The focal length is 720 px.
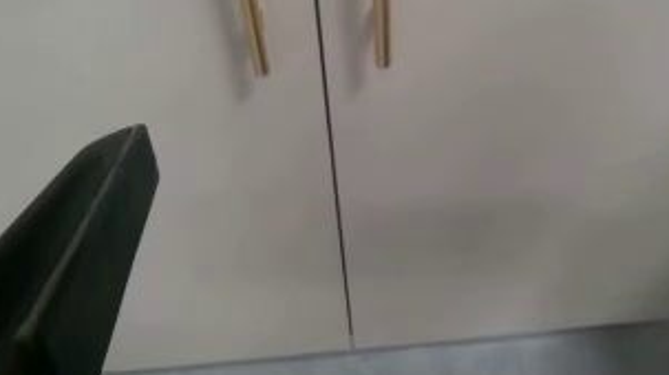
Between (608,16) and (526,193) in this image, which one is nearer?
(608,16)

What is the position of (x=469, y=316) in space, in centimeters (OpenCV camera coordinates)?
(14.5, 13.7, 76.7)

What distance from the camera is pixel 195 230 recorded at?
1.960 feet

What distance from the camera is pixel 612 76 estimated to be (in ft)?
1.640

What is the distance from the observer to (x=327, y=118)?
19.93 inches

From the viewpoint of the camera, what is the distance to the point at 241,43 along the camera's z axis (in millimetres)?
448

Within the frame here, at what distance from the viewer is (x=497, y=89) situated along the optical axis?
0.499 m

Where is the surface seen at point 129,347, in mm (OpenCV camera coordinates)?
(-209, 164, 753)

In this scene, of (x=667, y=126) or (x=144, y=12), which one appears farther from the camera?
(x=667, y=126)

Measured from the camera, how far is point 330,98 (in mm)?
491

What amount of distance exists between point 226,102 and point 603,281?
45.8 cm

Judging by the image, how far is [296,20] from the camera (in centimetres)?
43.8

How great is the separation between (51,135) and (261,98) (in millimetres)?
146

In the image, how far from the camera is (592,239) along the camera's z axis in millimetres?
670

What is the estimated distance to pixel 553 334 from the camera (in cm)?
93.6

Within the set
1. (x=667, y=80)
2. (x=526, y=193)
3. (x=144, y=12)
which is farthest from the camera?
(x=526, y=193)

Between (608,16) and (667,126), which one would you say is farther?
(667,126)

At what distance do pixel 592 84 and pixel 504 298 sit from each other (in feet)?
1.003

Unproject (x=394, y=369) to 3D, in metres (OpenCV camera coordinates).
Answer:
(0.077, 0.230, 0.916)

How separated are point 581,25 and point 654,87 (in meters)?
0.095

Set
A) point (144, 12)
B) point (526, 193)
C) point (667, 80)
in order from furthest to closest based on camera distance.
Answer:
1. point (526, 193)
2. point (667, 80)
3. point (144, 12)

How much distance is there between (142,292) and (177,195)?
152mm

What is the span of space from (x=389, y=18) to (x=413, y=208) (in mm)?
219
